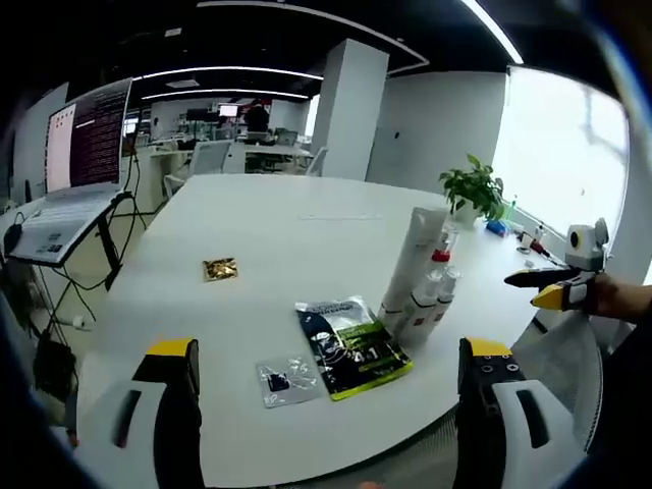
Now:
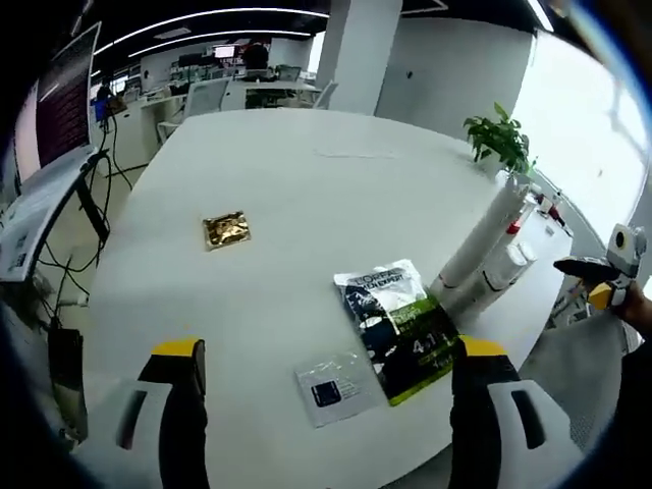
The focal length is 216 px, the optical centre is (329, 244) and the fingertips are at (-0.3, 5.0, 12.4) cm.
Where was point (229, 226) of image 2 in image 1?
[222, 267]
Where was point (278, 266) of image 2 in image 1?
[256, 296]
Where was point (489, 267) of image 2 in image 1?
[416, 288]
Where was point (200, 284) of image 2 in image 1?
[196, 304]
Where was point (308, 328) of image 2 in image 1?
[272, 338]
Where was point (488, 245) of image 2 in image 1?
[412, 270]
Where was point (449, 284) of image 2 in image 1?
[390, 310]
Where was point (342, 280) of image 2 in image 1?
[302, 307]
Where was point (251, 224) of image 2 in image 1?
[239, 268]
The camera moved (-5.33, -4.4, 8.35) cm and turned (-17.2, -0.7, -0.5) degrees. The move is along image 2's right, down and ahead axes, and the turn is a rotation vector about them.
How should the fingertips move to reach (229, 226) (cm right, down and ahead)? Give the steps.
Match in image 1: (222, 267)
Lens distortion: too large to triangulate
Depth by eye ≈ 28.0 cm
Right of the camera ≈ -14.2 cm
Down from the camera ≈ -2.5 cm
Offset = (right, down, depth) - fingertips = (-14.2, -2.5, 28.0) - (-0.3, 5.0, 12.4) = (-13.9, -7.5, 15.6) cm
If I closed now, would that point be between the fingertips? no
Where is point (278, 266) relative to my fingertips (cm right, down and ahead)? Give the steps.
Match in image 1: (256, 296)
Lens distortion: too large to triangulate
Depth by eye ≈ 25.2 cm
Right of the camera ≈ -6.1 cm
Down from the camera ≈ 2.6 cm
Offset = (right, down, depth) - fingertips = (-6.1, 2.6, 25.2) - (-0.3, 5.0, 12.4) = (-5.8, -2.4, 12.8) cm
If I closed now, would that point be between the fingertips? no
